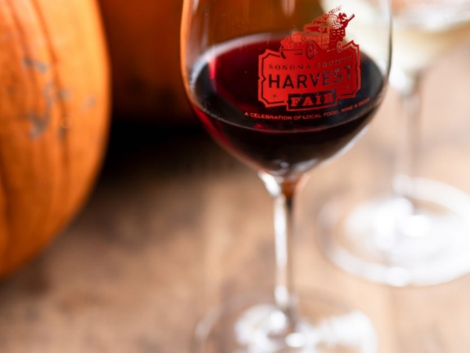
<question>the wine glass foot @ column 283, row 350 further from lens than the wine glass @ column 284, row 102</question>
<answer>Yes</answer>
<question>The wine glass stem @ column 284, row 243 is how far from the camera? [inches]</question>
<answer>About 21.6in</answer>
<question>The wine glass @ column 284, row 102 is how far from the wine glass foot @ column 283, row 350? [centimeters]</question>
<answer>About 13.1cm</answer>
